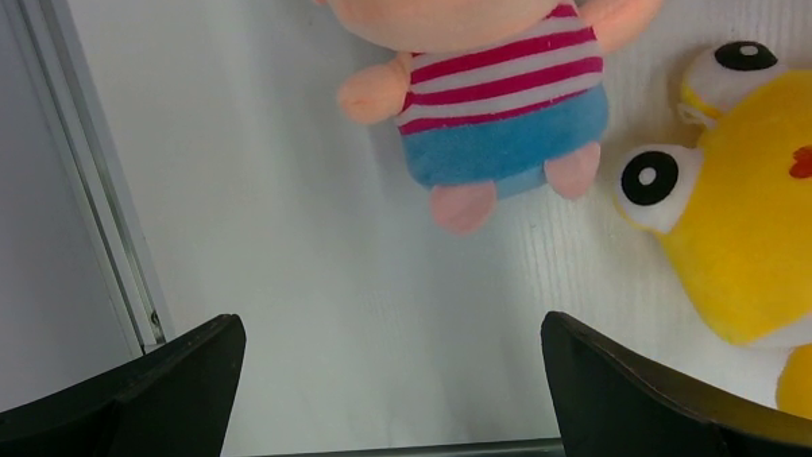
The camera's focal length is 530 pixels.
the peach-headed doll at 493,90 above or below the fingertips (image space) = above
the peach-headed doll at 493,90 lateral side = right
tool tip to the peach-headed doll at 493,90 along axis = 9.9 cm
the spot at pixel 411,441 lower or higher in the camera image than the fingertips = lower
